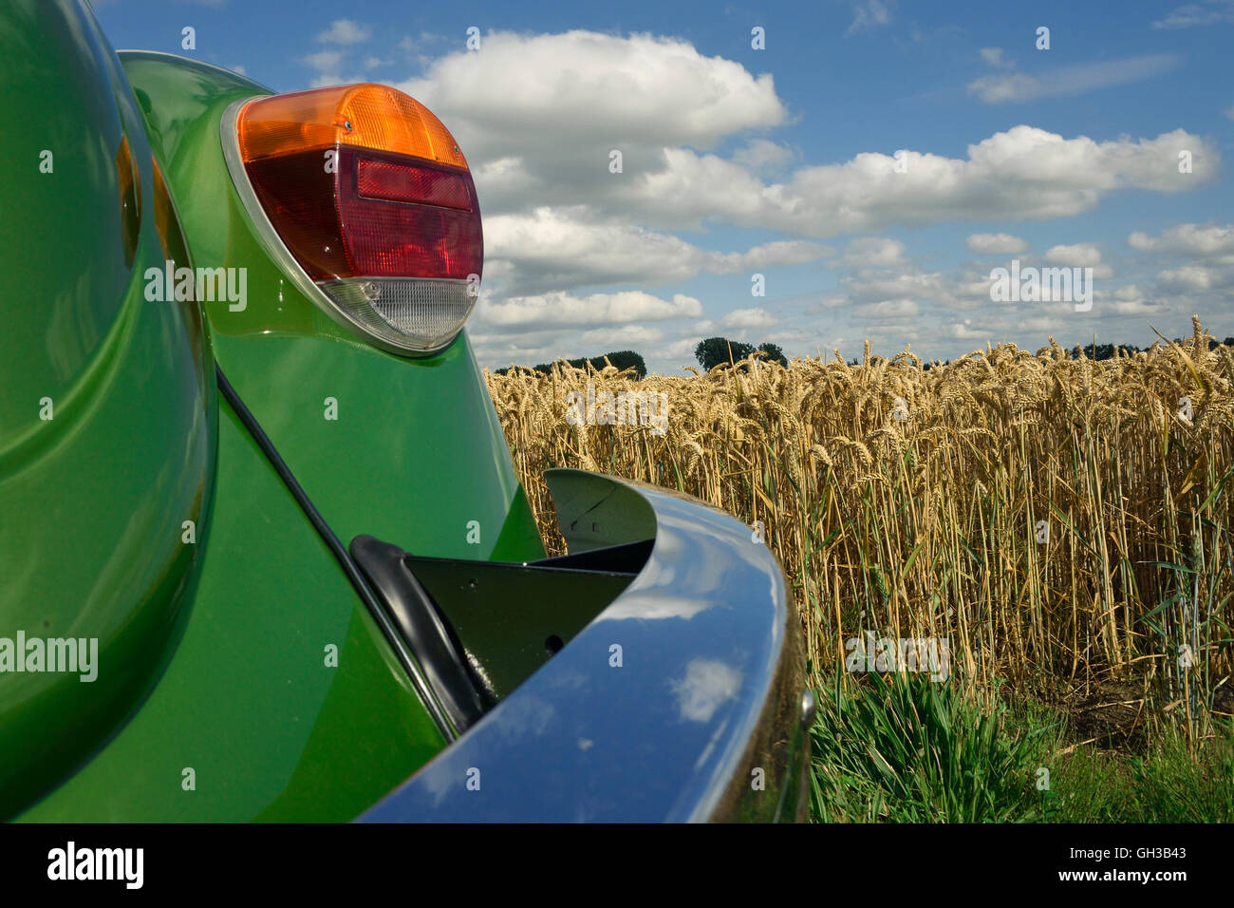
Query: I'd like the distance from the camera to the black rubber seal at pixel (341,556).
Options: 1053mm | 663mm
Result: 663mm
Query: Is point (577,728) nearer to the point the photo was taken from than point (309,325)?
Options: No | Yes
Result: Yes
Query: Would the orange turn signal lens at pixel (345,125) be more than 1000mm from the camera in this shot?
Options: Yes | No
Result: No
